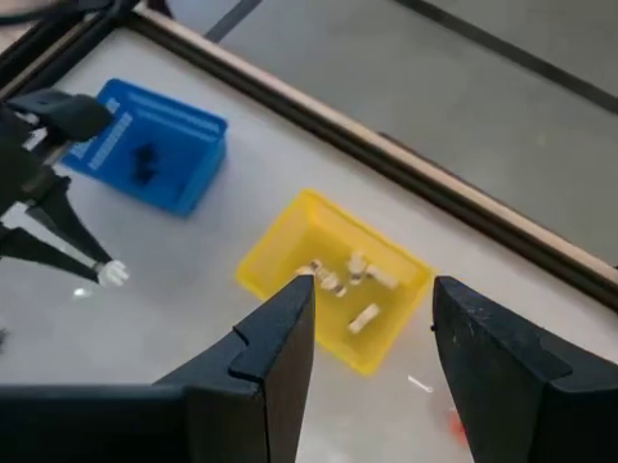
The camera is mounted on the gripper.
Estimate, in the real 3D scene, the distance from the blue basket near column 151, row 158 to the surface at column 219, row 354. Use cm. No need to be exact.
approx. 48cm
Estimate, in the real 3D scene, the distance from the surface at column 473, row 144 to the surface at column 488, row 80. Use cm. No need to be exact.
approx. 30cm
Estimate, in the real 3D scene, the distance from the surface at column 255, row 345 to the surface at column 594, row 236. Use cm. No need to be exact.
approx. 152cm
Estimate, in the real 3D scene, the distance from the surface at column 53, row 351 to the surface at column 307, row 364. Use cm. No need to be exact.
approx. 44cm
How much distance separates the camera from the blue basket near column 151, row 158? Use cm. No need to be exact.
approx. 50cm
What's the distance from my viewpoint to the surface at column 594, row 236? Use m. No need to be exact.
approx. 1.27m
